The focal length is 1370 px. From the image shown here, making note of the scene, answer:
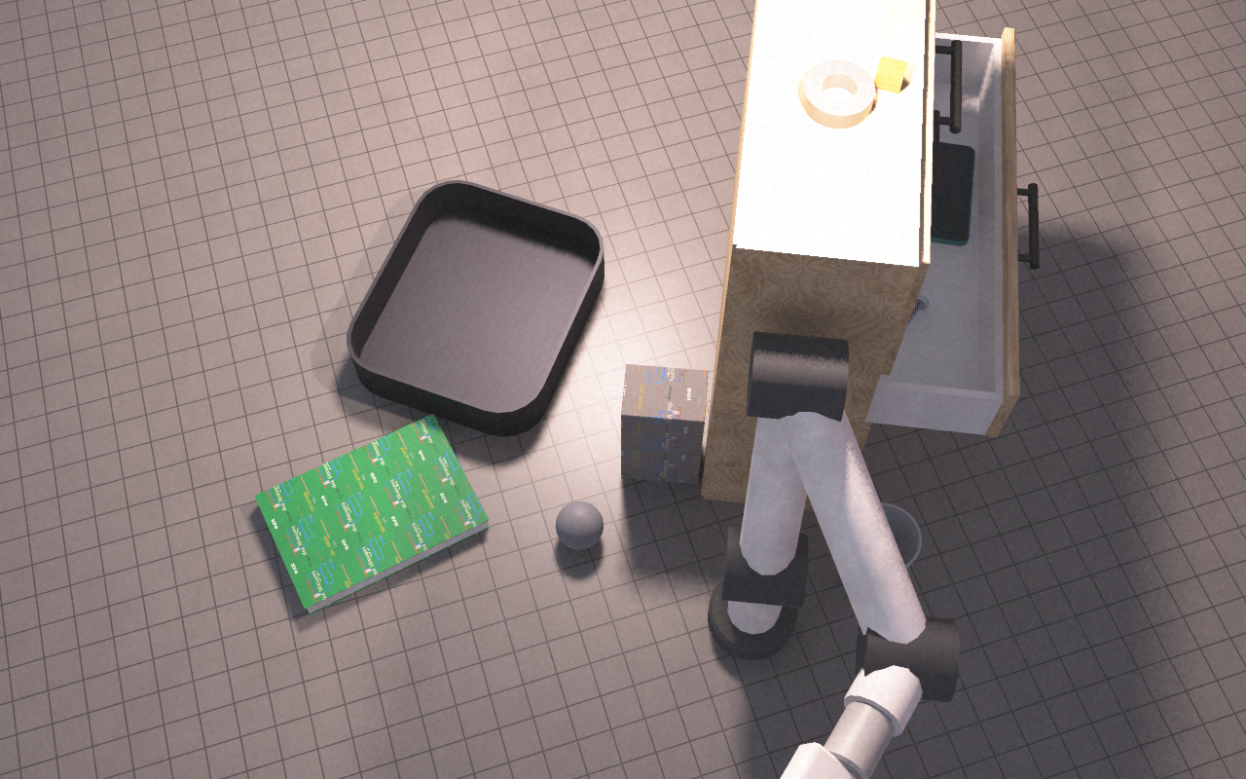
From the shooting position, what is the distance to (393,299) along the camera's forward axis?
178.7cm

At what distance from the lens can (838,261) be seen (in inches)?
46.32

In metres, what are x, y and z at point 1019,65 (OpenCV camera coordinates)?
(0.574, -0.468, 1.977)

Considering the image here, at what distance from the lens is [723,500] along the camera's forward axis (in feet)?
5.425

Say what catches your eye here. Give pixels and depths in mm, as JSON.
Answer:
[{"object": "bin", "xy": [478, 308], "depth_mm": 1780}, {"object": "box", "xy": [663, 423], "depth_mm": 1527}]

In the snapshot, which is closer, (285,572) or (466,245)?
(285,572)

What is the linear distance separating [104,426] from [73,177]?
399mm

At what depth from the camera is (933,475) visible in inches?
65.84

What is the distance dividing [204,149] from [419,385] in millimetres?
532

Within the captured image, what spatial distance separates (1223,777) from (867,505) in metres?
0.608

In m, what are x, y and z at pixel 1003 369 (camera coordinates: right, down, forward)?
(0.389, -0.020, 1.398)

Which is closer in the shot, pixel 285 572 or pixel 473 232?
pixel 285 572

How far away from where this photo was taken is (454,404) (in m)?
1.658

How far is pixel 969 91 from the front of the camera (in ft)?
5.468

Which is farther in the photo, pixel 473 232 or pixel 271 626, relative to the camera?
pixel 473 232

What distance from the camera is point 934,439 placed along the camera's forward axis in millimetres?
1695

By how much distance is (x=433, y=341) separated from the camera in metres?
1.757

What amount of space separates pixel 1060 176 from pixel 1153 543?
1.776 ft
